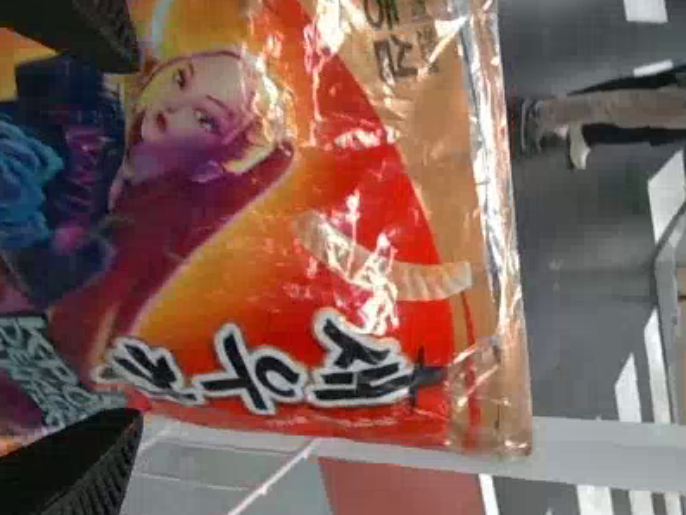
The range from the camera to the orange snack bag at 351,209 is 181 mm.
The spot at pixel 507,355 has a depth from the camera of 194 mm.
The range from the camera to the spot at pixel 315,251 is 179 mm.
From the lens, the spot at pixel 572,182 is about 3656 mm away.
